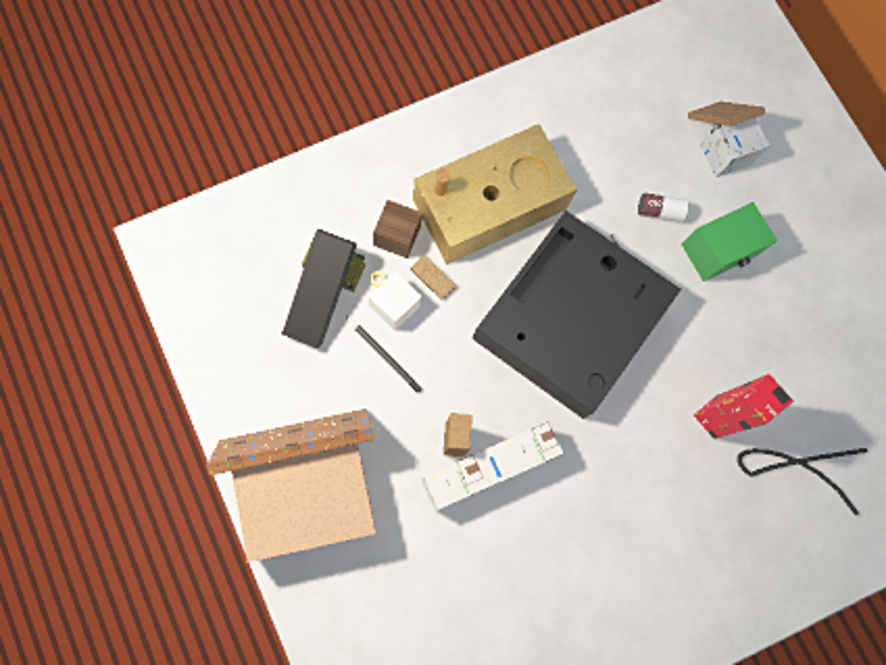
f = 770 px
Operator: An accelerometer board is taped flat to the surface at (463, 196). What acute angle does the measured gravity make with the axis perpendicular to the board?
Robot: 0 degrees
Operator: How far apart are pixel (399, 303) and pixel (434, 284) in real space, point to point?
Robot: 6.0 cm
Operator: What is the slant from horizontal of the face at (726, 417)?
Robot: 90 degrees
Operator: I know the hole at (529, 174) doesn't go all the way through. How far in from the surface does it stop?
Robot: 0.8 cm
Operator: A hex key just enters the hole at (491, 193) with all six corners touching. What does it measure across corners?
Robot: 1.8 cm
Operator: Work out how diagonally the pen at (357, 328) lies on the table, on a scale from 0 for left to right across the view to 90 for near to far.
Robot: 45 degrees
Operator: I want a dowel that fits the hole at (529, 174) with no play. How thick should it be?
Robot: 4.5 cm
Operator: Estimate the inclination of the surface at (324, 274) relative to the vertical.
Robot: 65 degrees
